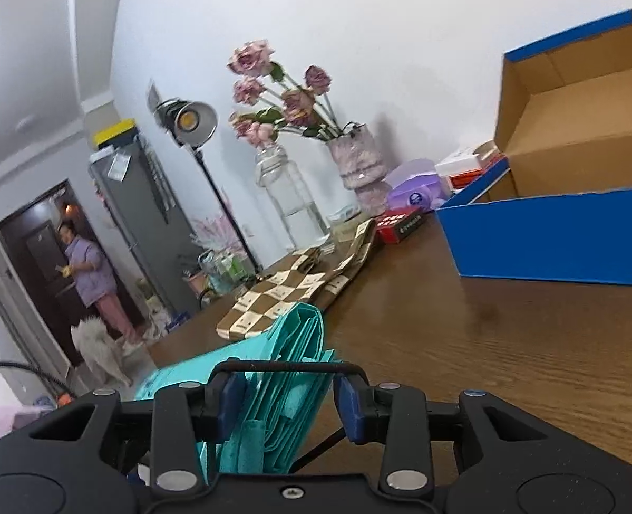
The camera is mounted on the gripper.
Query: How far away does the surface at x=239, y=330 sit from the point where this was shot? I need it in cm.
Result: 62.7
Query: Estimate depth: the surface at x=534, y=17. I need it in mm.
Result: 539
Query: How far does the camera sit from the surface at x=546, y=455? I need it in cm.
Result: 5.9
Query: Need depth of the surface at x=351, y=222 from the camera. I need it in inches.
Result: 36.6
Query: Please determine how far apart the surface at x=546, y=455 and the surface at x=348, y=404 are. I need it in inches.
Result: 2.2
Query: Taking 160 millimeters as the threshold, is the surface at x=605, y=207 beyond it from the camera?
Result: yes
